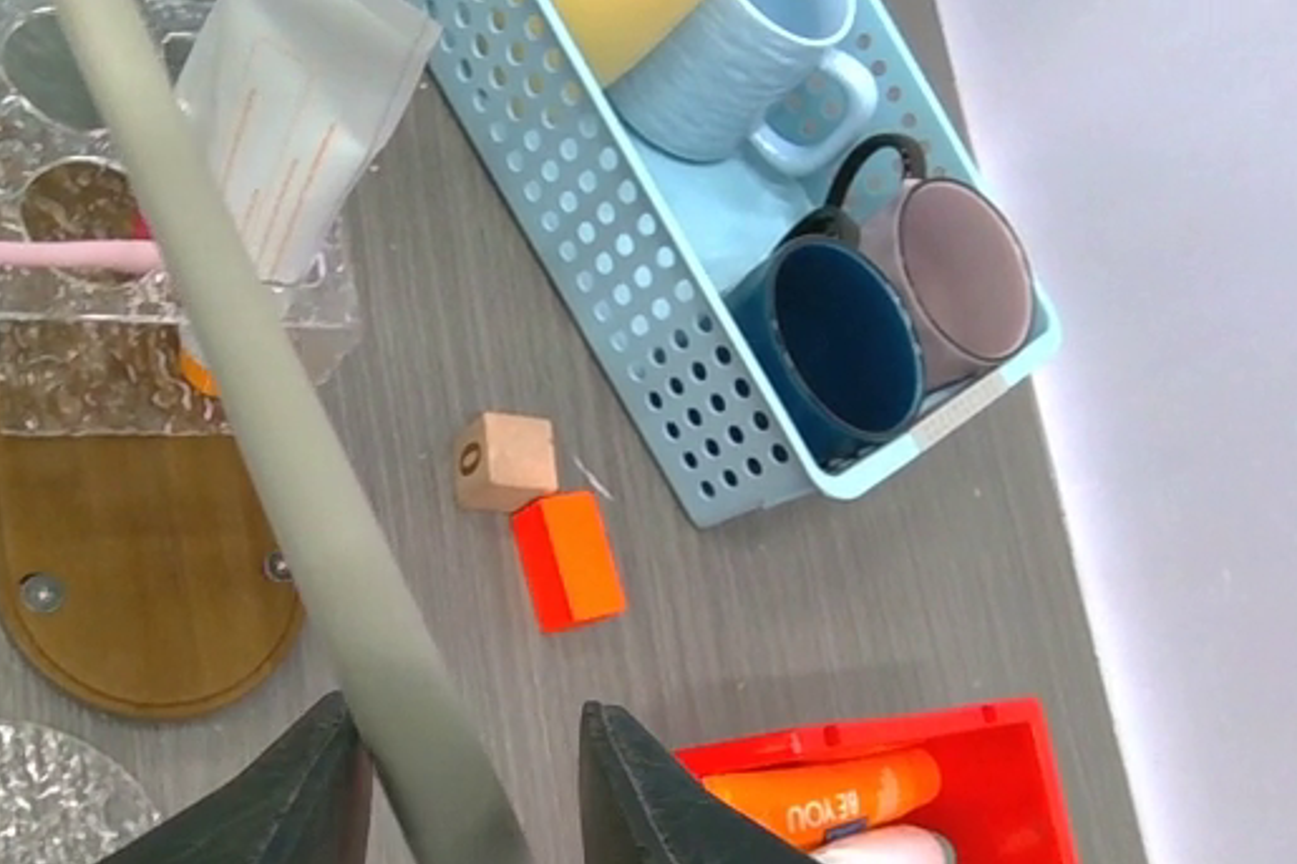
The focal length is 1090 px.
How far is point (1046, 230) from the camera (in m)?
0.67
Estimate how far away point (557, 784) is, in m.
0.43
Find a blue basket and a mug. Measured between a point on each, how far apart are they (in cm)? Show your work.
Blue basket: pixel (651, 227), depth ≈ 42.5 cm
Mug: pixel (819, 313), depth ≈ 47.3 cm
Gap in the image plane ≈ 8.3 cm
Depth gap = 47.3 - 42.5 = 4.8 cm
Distance = sqrt(gap in the image plane^2 + depth gap^2) = sqrt(8.3^2 + 4.8^2) = 9.6 cm
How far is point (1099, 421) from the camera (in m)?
0.64
